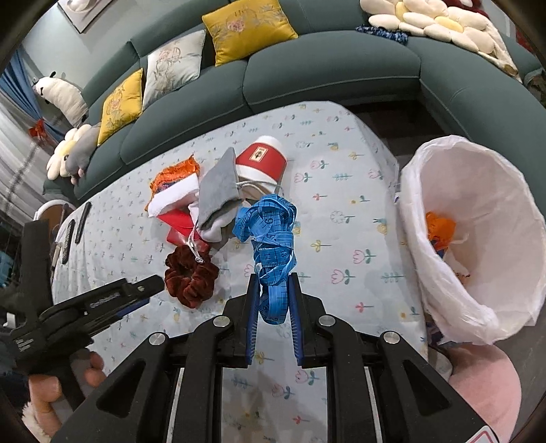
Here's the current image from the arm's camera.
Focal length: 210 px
less depth (the spot at column 247, row 395 vs the spot at column 235, row 259) ... the spot at column 247, row 395
viewer distance to the spot at column 284, row 397 ... 163 mm
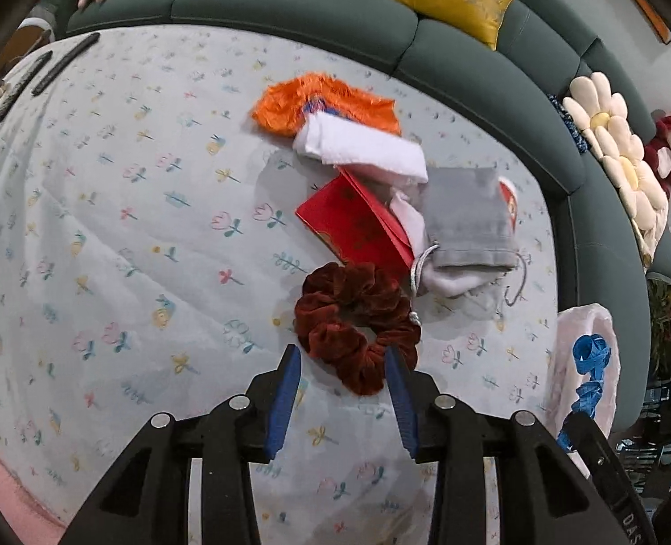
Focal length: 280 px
less depth (the spot at column 360, row 480 vs the spot at column 501, row 484) ... the spot at column 501, row 484
viewer distance to the spot at column 564, row 185 ... 621 mm
